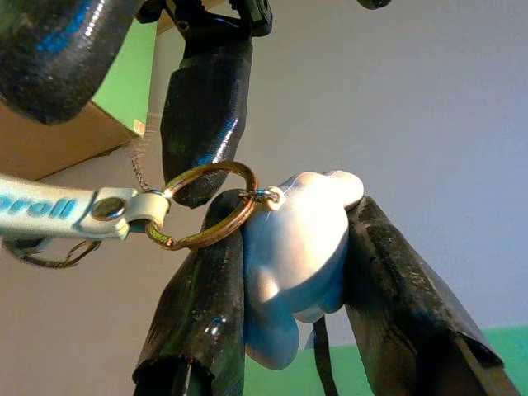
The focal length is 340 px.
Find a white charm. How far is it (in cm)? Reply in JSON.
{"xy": [297, 255], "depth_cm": 7.2}
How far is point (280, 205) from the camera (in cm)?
7.7
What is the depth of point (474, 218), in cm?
39.2
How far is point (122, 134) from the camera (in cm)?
62.9
